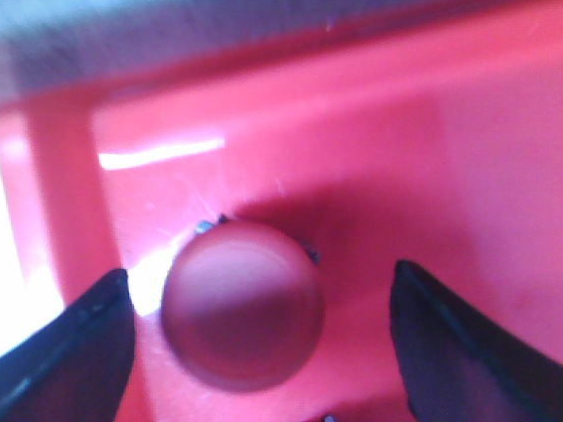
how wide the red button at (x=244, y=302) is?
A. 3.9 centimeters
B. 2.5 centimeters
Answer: A. 3.9 centimeters
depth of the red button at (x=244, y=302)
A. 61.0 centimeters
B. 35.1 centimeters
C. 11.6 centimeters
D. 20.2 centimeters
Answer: C. 11.6 centimeters
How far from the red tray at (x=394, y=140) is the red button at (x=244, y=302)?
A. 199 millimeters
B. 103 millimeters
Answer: B. 103 millimeters
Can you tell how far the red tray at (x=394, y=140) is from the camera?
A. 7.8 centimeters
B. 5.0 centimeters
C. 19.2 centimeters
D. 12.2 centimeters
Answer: C. 19.2 centimeters
